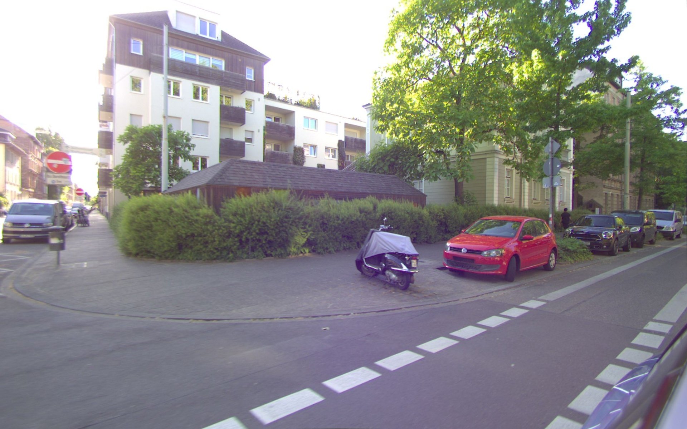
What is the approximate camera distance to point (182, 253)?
9.58m

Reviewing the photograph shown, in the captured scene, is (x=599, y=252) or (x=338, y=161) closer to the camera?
(x=599, y=252)

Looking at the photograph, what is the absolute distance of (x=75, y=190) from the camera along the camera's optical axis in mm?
28372

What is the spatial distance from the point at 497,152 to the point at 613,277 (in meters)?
14.1

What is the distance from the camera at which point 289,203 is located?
10.1 metres

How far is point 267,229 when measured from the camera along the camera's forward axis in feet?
31.7

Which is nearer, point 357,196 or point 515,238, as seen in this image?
point 515,238

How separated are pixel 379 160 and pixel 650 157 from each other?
1647 centimetres

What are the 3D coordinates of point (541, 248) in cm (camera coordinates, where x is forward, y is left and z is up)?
(896, -510, -93)

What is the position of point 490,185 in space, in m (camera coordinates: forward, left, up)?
(21.50, -9.15, 1.46)

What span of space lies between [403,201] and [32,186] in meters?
90.3

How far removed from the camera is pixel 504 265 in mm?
7847

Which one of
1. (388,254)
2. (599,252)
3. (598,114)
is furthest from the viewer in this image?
(599,252)

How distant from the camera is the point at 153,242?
980cm

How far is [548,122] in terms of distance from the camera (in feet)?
39.4

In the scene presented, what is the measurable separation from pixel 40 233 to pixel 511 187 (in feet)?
85.2

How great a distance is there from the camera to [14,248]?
1381 centimetres

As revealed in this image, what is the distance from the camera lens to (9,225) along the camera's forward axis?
15806mm

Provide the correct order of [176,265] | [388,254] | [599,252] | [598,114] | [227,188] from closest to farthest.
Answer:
1. [388,254]
2. [176,265]
3. [227,188]
4. [598,114]
5. [599,252]

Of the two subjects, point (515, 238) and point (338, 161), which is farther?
point (338, 161)

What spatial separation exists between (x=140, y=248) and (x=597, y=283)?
11.5 metres

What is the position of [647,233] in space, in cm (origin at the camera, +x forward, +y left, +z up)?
(1732, -1505, -107)

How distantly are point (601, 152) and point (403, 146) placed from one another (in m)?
13.6
